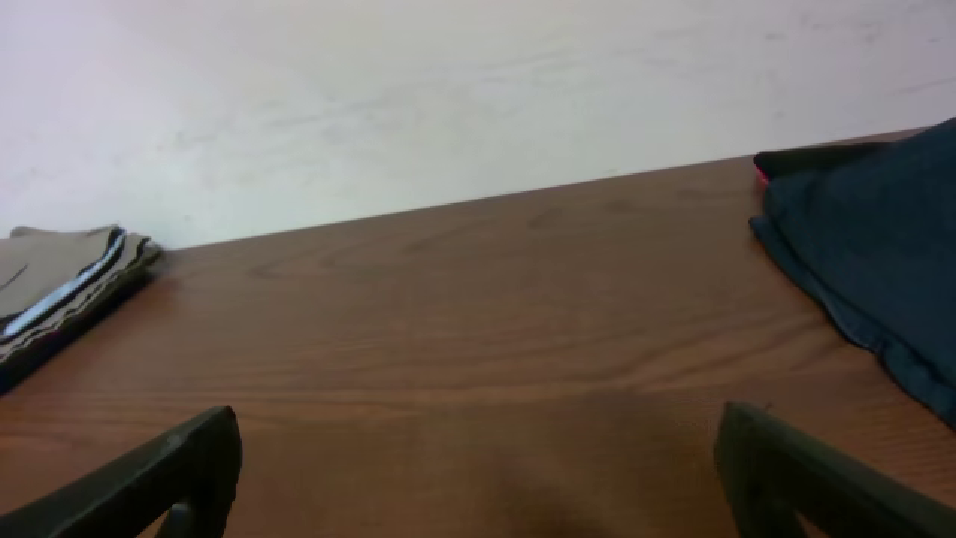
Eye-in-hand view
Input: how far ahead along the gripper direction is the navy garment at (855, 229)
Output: Close to 271 millimeters.
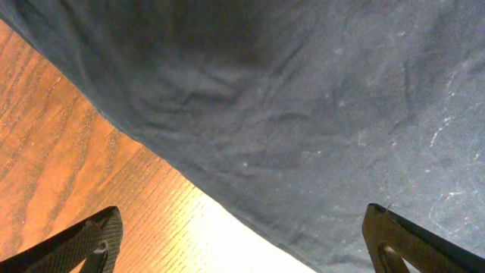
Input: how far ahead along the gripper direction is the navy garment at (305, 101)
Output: Close to 103 millimeters.
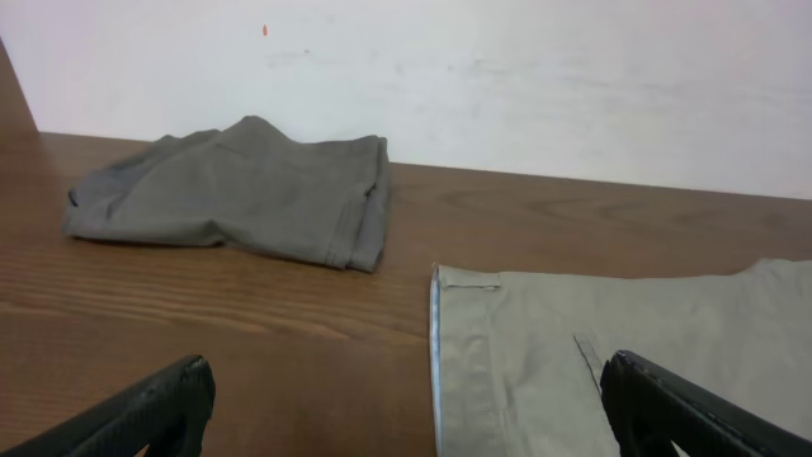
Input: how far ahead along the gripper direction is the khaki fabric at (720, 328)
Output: Close to 216 millimeters.
